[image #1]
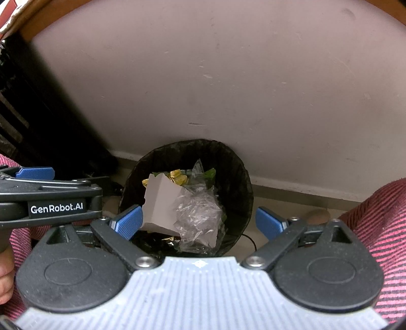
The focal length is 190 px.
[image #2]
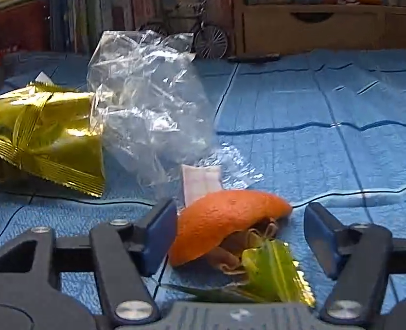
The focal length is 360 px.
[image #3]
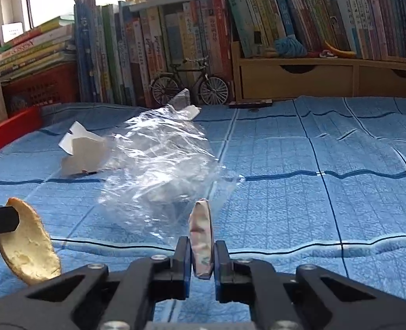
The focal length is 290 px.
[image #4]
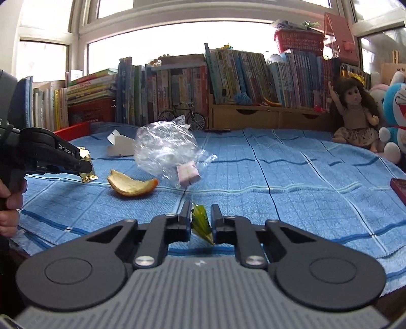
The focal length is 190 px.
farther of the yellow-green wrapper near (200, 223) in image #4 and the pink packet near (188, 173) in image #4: the pink packet
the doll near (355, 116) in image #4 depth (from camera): 0.461 m
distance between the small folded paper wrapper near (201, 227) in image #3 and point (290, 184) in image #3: 0.174 m
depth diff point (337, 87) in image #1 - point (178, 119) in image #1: -0.179 m
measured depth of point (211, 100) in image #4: 0.658 m
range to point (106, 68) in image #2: 0.256 m
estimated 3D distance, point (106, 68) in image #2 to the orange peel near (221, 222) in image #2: 0.150 m
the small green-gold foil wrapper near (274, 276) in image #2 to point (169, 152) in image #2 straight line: 0.118 m
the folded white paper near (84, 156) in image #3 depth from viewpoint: 0.354 m
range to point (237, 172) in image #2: 0.251 m
